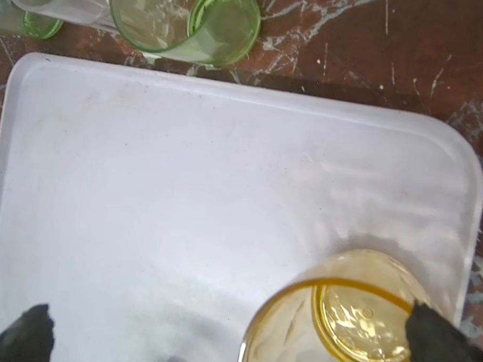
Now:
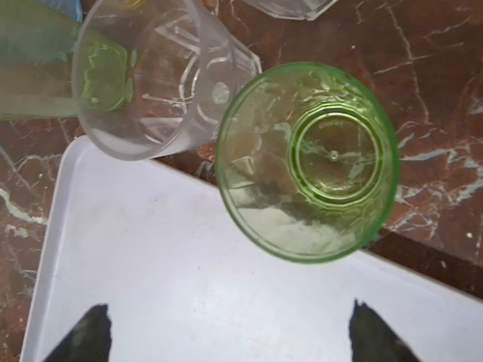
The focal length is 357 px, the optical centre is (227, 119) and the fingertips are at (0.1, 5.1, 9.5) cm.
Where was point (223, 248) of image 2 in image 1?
[144, 123]
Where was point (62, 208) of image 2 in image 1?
[10, 126]
